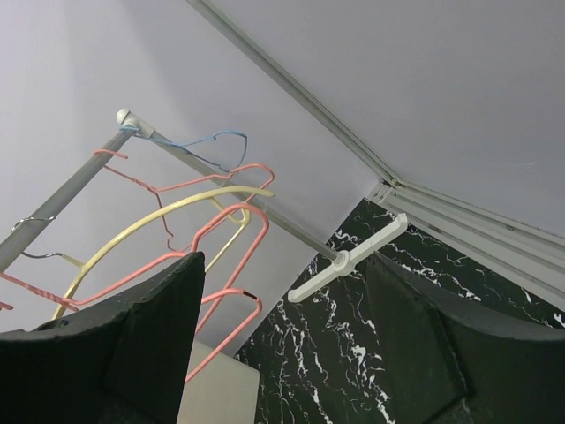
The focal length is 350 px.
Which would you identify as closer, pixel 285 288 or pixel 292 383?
pixel 292 383

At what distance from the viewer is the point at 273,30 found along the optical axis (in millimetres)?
627

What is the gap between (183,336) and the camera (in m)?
0.12

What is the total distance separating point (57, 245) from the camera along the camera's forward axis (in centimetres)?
79.5

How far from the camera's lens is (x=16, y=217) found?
2.482 feet

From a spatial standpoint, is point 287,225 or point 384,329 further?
point 287,225

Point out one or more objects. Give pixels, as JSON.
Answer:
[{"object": "bare yellow hanger", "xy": [156, 216]}]

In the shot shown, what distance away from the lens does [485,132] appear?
16.91 inches

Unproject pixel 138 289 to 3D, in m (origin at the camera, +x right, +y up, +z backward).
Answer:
(-0.044, -0.022, -0.102)

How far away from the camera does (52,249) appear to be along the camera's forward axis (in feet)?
2.61

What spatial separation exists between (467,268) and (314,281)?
1.244 feet

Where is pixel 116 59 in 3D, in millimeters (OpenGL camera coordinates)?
(-356, 327, -717)

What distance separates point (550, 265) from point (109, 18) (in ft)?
2.93

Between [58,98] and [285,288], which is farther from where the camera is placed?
[285,288]

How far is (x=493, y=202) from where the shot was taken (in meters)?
0.60

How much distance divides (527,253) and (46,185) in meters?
0.93

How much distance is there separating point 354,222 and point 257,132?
13.35 inches

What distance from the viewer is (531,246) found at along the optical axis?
20.50 inches
